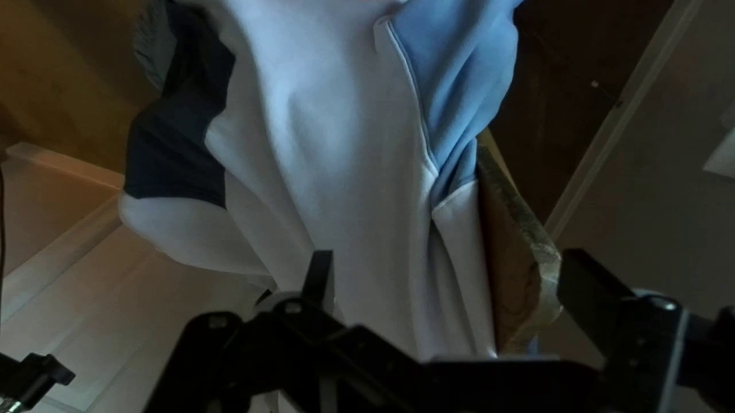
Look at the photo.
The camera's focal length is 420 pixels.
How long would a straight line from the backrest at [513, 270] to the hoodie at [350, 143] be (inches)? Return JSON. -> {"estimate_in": 7.8}
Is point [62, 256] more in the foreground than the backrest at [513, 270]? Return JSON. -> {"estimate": false}
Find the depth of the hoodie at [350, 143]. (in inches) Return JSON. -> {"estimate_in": 14.6}
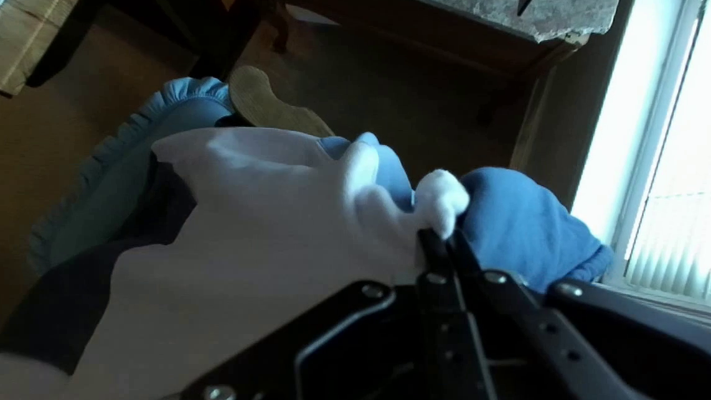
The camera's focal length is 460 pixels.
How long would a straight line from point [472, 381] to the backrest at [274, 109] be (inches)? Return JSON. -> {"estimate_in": 22.0}
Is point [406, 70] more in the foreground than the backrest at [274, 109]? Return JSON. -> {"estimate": false}
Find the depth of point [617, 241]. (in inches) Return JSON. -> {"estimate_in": 29.0}
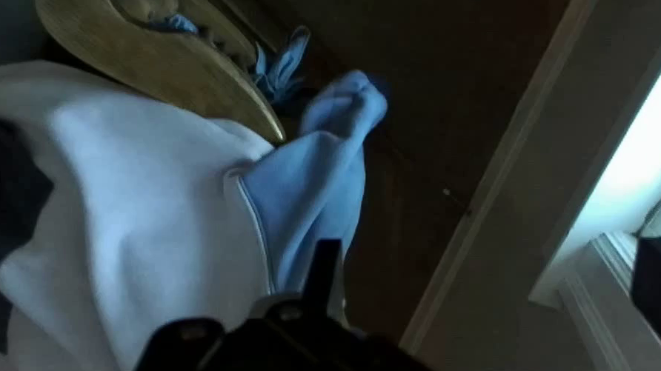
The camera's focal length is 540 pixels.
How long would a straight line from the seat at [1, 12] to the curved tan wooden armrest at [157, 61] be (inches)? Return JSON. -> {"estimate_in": 13.1}
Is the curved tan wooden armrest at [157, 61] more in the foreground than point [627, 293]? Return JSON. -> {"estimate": true}
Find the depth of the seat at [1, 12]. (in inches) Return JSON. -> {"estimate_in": 26.4}
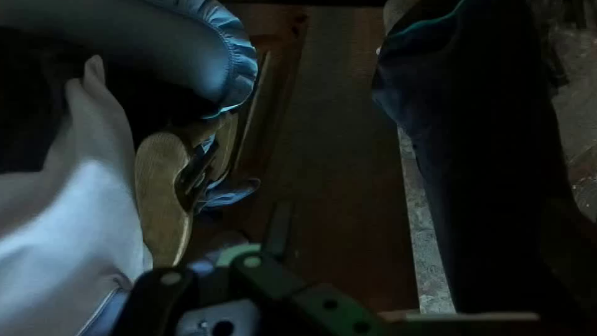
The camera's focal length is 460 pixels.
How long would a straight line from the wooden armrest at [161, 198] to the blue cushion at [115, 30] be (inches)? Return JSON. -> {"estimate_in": 13.7}
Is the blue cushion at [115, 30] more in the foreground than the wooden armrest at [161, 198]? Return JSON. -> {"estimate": false}
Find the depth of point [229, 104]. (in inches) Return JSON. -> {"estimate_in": 29.5}
